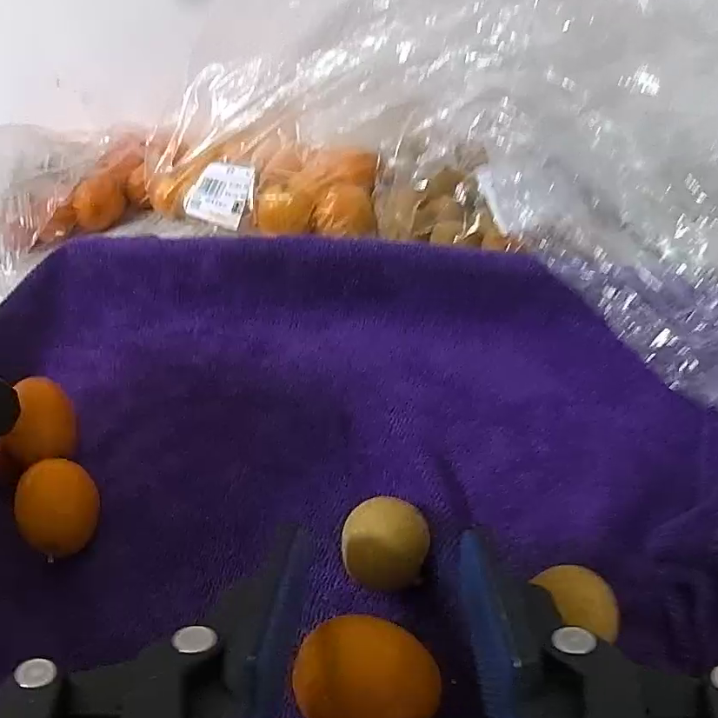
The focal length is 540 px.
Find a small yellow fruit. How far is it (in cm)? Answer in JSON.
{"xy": [384, 542], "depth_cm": 13.5}
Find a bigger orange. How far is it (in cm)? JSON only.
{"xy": [367, 681], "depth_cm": 10.3}
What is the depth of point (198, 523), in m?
0.165
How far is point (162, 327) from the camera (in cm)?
23.9
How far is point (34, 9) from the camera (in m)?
0.303
